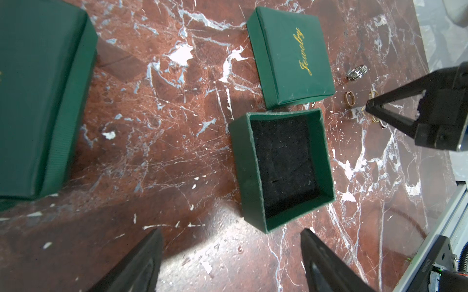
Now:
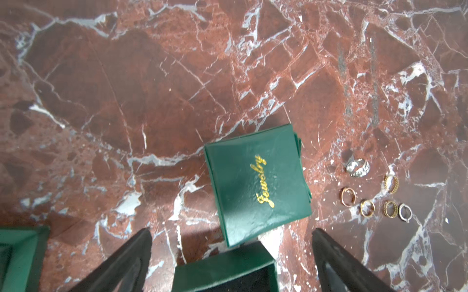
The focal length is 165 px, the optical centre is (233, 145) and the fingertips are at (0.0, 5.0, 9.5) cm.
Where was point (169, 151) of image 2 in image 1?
[216, 16]
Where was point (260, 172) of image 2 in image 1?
[300, 43]
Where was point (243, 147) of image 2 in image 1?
[287, 17]
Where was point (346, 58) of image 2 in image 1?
out of view
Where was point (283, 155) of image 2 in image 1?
[315, 37]
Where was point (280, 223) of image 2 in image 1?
[315, 94]
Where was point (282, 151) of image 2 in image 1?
[314, 34]
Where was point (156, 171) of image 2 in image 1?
[206, 30]
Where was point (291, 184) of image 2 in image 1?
[321, 62]
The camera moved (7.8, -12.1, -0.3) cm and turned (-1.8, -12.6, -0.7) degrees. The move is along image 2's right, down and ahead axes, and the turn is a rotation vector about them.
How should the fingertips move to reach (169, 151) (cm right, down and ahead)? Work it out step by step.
Same point in image 1: (216, 16)
Lens distortion: small
Corrected for the turn = (216, 16) rotated by (1.8, 12.6, 0.7) degrees = (254, 7)
Shift in y = 7 - 151 = -144 px
Pixels from centre = 7 - 145 = -138 px
Depth = (focal length · move down - pixels from centre · move ahead) / shift = (165 · (-12.1) - (-138) · (-0.3)) / (-144) = (-1996.5 - 41.4) / (-144) = -2037.9 / (-144) = 14.2 cm
Right of the camera = (x - centre x) · depth / focal length = (169 - 233) · 14.2 / 165 = -5.5 cm
Down from the camera = (y - centre y) · depth / focal length = (151 - 145) · 14.2 / 165 = 0.5 cm
From the fingertips = (right, down, depth) - fingertips = (-5.5, 0.5, 14.2) - (0.0, 5.0, 9.5) = (-5.5, -4.5, 4.7) cm
Would the fingertips close on that exact spot? no
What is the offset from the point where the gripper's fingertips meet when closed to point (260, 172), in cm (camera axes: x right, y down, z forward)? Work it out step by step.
Same point in image 1: (300, 43)
Lens distortion: small
Corrected for the turn = (300, 43) rotated by (1.8, 12.6, 0.7) degrees = (351, 23)
Shift in y = 23 - 172 = -149 px
Pixels from centre = 23 - 145 = -122 px
Depth = (focal length · move down - pixels from centre · move ahead) / shift = (165 · (-12.1) - (-122) · (-0.3)) / (-149) = (-1996.5 - 36.6) / (-149) = -2033.1 / (-149) = 13.6 cm
Right of the camera = (x - centre x) · depth / focal length = (260 - 233) · 13.6 / 165 = 2.2 cm
Down from the camera = (y - centre y) · depth / focal length = (172 - 145) · 13.6 / 165 = 2.2 cm
From the fingertips = (right, down, depth) - fingertips = (2.2, 2.2, 13.6) - (0.0, 5.0, 9.5) = (2.2, -2.8, 4.1) cm
Would the fingertips close on that exact spot? no
